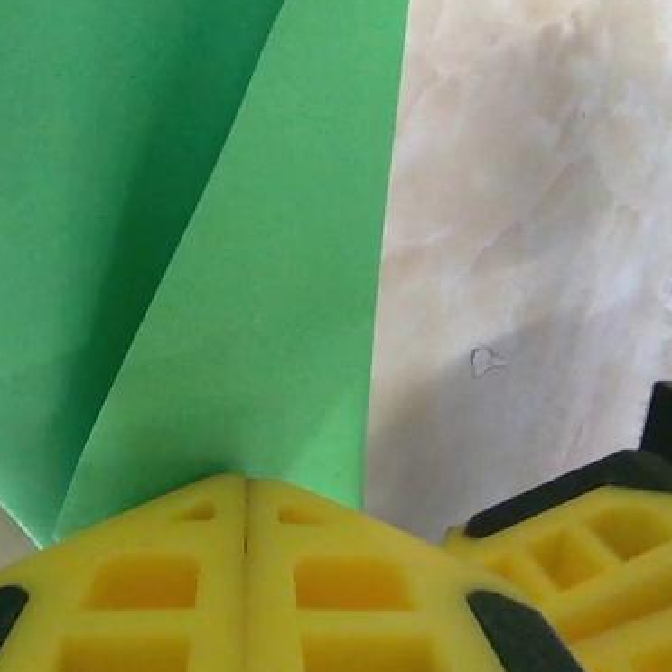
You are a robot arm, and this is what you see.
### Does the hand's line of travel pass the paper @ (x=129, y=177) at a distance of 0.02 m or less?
no

